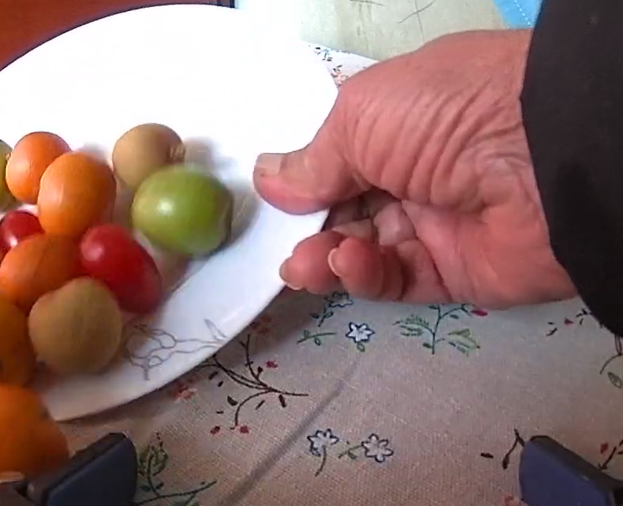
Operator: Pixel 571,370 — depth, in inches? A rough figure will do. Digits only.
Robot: 7
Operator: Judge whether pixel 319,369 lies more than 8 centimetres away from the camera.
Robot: yes
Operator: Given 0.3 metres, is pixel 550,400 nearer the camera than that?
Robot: yes
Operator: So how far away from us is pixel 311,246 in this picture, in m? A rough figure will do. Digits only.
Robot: 0.17
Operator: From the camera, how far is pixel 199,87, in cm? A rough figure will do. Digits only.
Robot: 23
